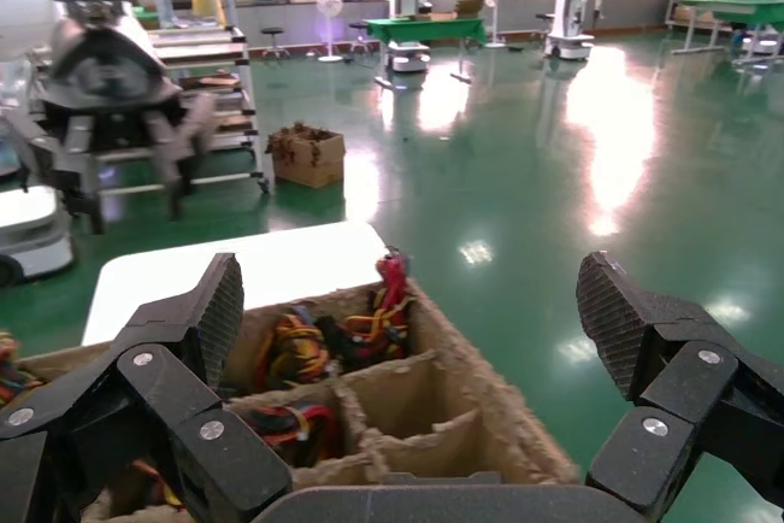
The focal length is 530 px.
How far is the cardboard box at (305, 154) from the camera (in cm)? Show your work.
True size ≈ 46.2 cm
Opposite edges: (269, 144), (342, 165)
Size in the image = √((342 - 269)² + (165 - 144)²) = 76 px
Distance = focal length × true size / size in the image = 530 × 46.2 / 76 = 322.2 cm
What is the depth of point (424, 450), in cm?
39.4
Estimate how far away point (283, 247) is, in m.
1.147
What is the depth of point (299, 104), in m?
4.912
